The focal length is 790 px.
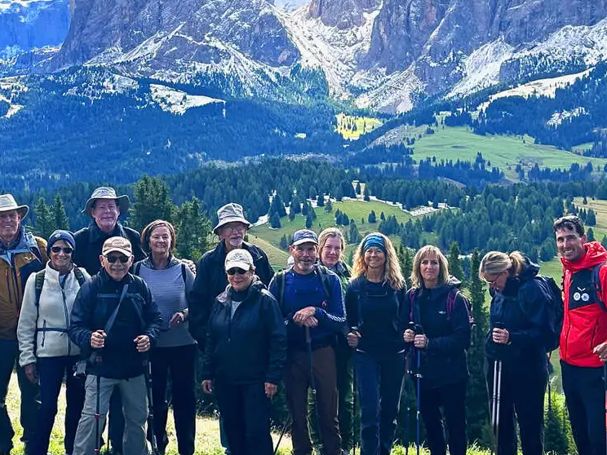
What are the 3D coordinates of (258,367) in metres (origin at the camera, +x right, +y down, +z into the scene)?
(-0.78, 2.43, 13.84)

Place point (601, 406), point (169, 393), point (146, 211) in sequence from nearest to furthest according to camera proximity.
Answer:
point (601, 406)
point (169, 393)
point (146, 211)

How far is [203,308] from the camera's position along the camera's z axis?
1464cm

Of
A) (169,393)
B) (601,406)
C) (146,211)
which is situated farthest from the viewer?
(146,211)

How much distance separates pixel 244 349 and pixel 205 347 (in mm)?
862

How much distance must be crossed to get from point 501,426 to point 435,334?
2243 millimetres

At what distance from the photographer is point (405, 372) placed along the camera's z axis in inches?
593

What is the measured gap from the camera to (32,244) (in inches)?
605

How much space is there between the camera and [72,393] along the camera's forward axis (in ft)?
48.7

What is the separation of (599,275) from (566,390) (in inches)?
85.8

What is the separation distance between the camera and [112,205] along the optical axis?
15.7 m

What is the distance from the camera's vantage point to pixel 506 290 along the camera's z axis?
14.3m

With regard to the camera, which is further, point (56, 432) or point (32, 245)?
point (56, 432)

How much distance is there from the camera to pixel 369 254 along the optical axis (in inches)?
565

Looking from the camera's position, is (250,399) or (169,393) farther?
(169,393)

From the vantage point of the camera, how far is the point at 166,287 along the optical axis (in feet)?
49.2

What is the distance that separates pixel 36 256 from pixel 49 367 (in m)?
2.31

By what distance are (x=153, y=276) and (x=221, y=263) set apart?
1.32 metres

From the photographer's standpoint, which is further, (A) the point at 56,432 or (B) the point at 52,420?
(A) the point at 56,432

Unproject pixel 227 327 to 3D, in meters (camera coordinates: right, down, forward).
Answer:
(-1.32, 1.73, 13.78)

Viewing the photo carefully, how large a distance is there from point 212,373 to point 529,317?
5.69 metres

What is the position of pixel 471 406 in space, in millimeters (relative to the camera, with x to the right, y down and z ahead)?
(9344, 9973, 44343)

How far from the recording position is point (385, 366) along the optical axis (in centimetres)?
1498
